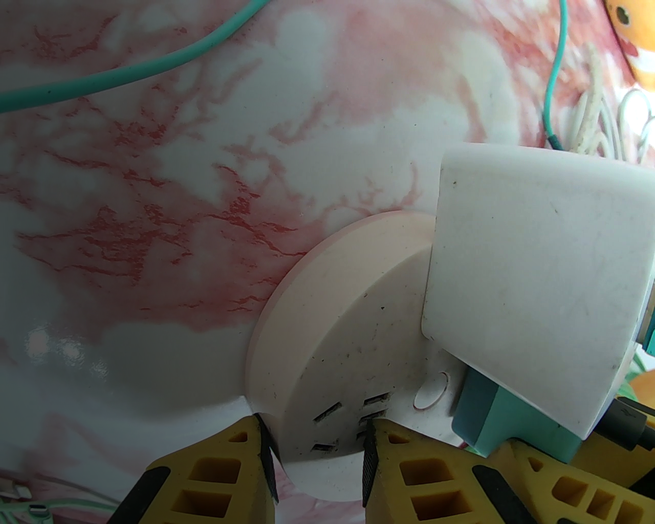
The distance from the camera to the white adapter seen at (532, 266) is 5.5 cm.
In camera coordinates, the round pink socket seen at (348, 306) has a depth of 7.3 cm.
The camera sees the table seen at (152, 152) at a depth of 7.0 cm.
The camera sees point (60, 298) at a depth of 6.8 cm.
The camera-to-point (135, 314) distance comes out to 7.9 cm.
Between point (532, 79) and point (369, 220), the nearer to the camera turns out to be point (369, 220).
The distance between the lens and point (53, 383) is 7.2 cm.
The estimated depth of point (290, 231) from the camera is 9.2 cm.
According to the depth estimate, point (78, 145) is 6.1 cm from the camera.
